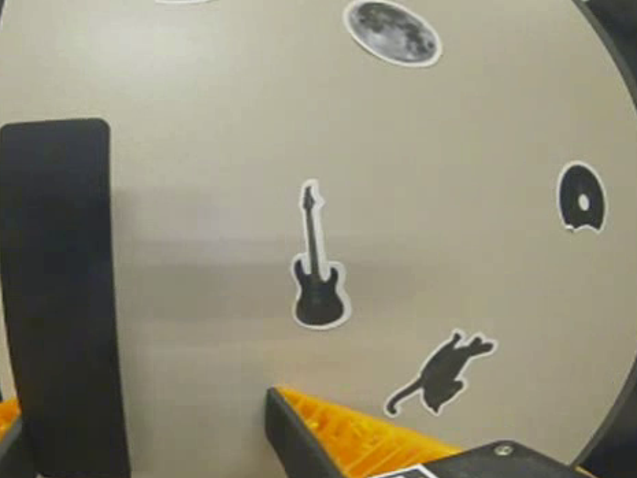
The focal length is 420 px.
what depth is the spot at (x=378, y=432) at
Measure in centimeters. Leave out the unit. 11.7
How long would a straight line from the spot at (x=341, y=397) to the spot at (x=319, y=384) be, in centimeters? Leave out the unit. 1.4
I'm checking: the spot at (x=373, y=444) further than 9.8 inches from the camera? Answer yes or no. no
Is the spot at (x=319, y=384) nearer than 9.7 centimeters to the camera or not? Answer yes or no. no
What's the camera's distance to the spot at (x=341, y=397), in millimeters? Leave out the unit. 169
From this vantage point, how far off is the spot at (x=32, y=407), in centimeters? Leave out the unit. 9.2
